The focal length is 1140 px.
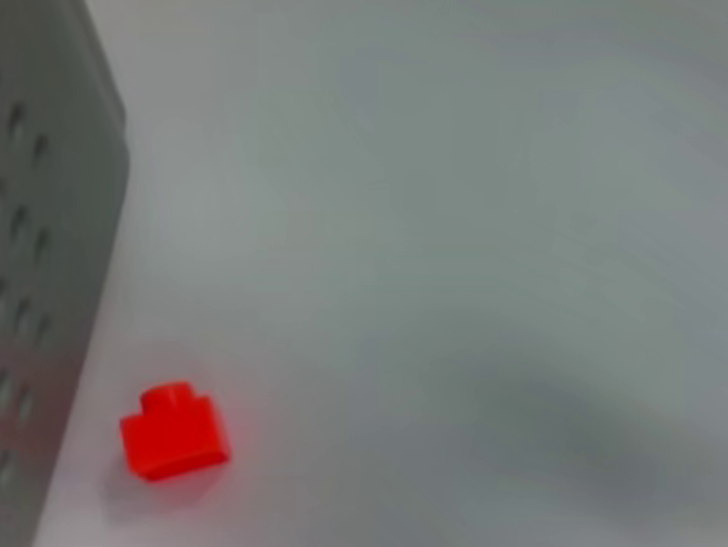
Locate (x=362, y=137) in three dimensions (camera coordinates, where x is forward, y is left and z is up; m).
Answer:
(0.221, 0.000, 0.026)

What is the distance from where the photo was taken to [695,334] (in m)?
0.21

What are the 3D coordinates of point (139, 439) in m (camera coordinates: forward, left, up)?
(0.190, 0.038, -0.028)

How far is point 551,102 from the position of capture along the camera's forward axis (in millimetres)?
222

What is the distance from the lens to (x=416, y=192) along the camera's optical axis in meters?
0.22

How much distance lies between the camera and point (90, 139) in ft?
0.59

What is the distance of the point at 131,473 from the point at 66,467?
0.47 inches

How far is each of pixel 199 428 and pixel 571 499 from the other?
0.07 m

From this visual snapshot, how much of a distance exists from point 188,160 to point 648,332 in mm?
92

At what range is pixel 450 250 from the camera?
213mm

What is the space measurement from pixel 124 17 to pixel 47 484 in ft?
0.31

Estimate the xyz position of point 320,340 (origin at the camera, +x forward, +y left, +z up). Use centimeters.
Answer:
(20.9, 0.8, -1.2)

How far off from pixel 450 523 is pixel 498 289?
0.144 feet

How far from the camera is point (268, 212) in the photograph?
0.22 m

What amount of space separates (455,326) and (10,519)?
3.30 inches

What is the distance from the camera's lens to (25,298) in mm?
162

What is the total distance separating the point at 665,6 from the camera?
0.23 meters

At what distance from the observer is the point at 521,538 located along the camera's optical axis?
0.20 m
